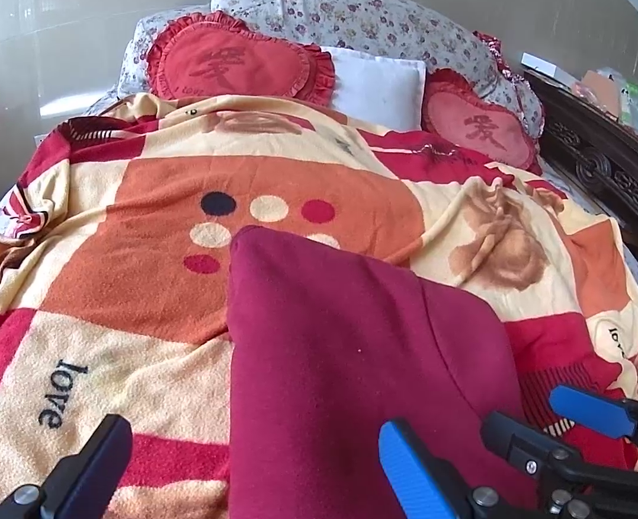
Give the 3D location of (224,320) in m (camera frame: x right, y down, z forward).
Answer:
(-0.073, 0.047, 0.271)

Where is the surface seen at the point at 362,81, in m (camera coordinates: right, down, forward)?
(0.122, -0.439, 0.817)

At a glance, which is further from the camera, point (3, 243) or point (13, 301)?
point (3, 243)

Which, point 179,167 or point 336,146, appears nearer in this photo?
point 179,167

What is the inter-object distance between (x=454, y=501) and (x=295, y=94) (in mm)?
809

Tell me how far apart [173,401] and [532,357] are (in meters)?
0.33

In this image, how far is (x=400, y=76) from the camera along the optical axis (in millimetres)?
861

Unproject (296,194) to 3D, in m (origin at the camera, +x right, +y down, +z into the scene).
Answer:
(-0.022, -0.068, 0.372)

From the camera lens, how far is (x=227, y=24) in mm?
783

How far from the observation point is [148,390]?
0.21 meters

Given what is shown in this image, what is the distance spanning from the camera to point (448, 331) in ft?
0.77

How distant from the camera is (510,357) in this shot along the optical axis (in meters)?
0.23

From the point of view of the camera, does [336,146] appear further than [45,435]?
Yes

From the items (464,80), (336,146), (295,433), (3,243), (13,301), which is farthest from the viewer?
(464,80)

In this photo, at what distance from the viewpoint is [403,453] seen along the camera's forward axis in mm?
92

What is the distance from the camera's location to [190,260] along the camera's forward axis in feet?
1.01

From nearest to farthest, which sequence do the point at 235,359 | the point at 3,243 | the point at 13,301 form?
the point at 235,359 → the point at 13,301 → the point at 3,243

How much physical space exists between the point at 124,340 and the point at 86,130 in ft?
1.32

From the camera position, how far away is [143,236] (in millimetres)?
313

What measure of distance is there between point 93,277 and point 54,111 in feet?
4.27

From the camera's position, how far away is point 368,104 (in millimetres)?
811

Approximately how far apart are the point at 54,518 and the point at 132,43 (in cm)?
107.5

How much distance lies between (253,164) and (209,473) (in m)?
0.32
